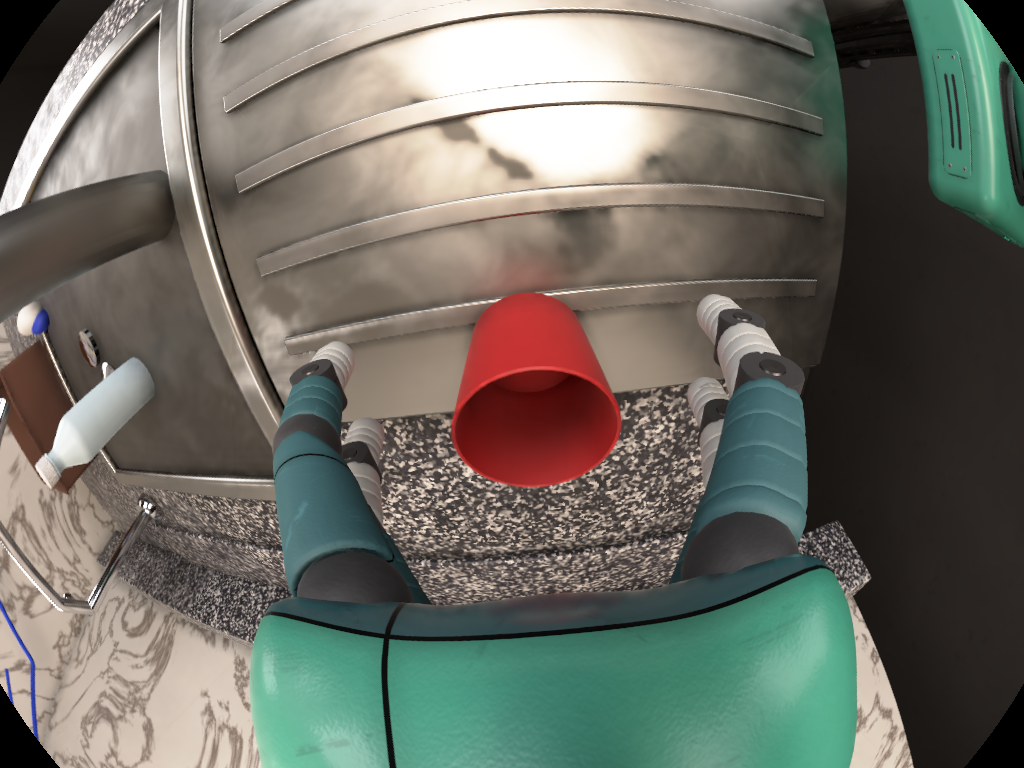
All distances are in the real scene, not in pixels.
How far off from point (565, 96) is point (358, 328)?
20.6 centimetres

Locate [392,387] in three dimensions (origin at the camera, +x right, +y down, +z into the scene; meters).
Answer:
(-0.094, 0.003, 0.272)

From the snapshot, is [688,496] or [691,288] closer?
[691,288]

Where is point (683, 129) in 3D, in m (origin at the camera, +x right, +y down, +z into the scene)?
(0.110, -0.163, 0.170)

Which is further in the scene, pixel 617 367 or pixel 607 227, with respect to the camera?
pixel 617 367

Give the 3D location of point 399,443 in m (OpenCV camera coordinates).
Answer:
(-0.107, 0.057, 0.326)

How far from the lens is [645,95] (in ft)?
0.512

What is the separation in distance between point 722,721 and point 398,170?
0.826 ft

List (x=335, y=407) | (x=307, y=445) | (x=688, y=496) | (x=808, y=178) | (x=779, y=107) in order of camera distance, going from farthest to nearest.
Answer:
(x=688, y=496)
(x=808, y=178)
(x=779, y=107)
(x=335, y=407)
(x=307, y=445)

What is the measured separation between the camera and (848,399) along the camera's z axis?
1049 mm

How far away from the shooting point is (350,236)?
0.204 metres

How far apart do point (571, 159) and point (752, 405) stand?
0.622 feet

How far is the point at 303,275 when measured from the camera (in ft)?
0.726

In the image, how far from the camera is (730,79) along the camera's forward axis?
5.71 inches

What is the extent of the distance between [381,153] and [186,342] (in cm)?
27.3

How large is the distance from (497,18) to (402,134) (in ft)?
0.321

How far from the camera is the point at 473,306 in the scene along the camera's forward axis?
0.232m

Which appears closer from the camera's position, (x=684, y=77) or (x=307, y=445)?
(x=307, y=445)

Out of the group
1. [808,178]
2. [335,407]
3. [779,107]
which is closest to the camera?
[335,407]

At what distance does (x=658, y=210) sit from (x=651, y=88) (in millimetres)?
83

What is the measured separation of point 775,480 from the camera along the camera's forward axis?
43 mm

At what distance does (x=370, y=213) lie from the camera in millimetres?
202

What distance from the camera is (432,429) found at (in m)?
0.317
